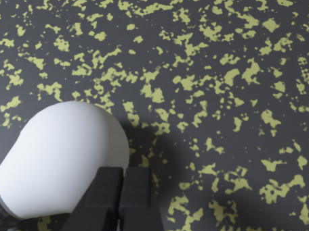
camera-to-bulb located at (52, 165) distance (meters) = 0.10
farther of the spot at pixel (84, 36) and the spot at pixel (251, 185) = spot at pixel (84, 36)
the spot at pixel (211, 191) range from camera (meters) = 0.15
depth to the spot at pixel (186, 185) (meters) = 0.15
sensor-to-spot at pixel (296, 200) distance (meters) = 0.14
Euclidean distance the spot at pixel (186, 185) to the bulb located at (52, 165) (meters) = 0.07
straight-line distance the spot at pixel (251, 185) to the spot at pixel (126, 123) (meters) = 0.08
